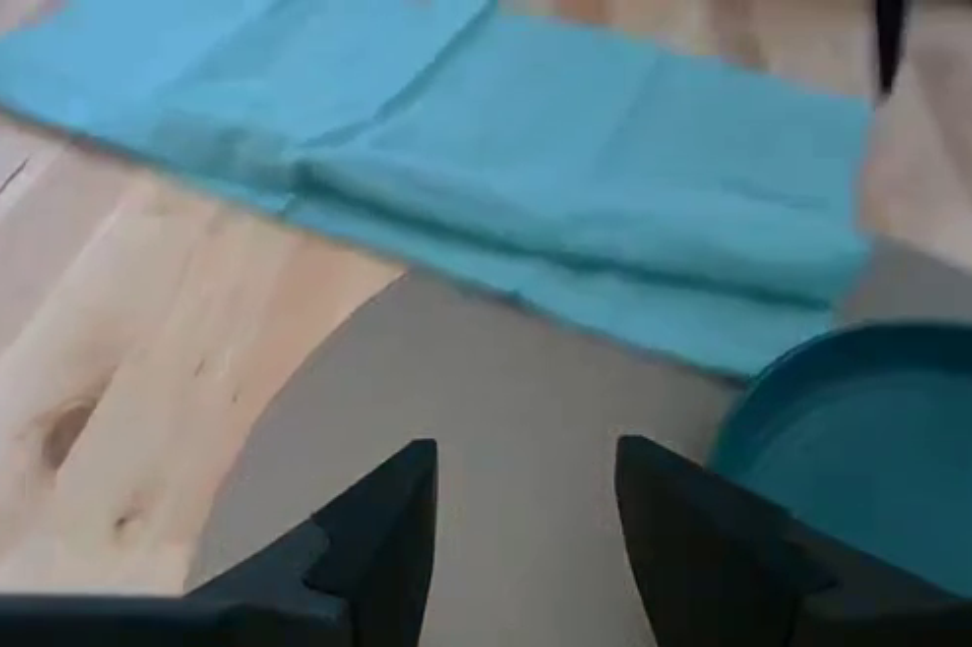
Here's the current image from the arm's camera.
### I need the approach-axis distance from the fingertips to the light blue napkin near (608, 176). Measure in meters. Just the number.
0.224

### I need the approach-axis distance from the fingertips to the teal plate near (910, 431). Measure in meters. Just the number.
0.097

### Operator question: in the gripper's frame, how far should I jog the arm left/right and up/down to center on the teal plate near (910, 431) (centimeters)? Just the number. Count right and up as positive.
(13.8, -4.0)

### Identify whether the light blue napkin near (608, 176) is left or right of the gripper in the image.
right

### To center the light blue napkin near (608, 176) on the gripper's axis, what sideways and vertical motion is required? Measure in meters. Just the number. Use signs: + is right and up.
(0.055, 0.034)

